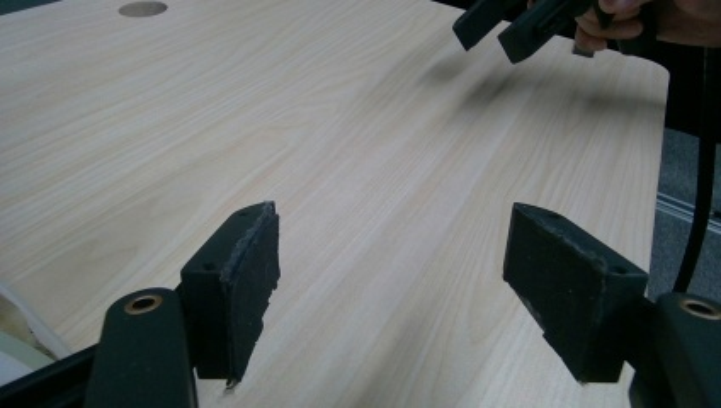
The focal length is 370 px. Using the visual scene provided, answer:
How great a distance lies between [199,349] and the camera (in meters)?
0.07

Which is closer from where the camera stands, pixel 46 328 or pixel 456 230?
pixel 46 328

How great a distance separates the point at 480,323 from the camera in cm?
17.7

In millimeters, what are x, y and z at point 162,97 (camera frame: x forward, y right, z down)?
(290, -157, -84)

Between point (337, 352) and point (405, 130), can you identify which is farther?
point (405, 130)

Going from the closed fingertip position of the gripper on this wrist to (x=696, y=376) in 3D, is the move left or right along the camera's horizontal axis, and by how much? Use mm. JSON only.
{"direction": "right", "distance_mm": 37}

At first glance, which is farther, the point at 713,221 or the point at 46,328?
the point at 713,221

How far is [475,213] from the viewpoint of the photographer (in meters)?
0.23

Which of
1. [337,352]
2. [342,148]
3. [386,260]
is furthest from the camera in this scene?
[342,148]

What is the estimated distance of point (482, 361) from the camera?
0.540ft

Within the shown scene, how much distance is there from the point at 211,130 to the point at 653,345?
0.27 m

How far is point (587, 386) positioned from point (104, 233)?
25.0 centimetres

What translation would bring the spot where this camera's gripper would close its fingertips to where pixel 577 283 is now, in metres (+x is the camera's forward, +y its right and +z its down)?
(-0.039, 0.035, 0.009)

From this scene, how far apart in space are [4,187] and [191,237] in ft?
0.41

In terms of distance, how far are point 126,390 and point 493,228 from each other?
0.20 m

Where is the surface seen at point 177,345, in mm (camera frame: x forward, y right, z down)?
(57, -28, 22)

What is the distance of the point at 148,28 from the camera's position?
0.37m

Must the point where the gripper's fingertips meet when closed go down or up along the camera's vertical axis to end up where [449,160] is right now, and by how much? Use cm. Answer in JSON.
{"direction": "up", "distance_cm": 3.8}

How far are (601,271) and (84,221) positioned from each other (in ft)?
0.79

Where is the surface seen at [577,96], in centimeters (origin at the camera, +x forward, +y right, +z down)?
(32.9, 19.4, -9.7)

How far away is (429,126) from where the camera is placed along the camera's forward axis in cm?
28.4

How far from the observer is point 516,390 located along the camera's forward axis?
0.16 meters

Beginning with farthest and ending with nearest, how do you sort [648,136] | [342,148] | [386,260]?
[648,136] > [342,148] > [386,260]

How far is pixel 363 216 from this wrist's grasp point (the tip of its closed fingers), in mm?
105

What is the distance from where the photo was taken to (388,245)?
206mm

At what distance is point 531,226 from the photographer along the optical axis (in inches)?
3.54

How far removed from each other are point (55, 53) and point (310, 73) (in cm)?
23.1
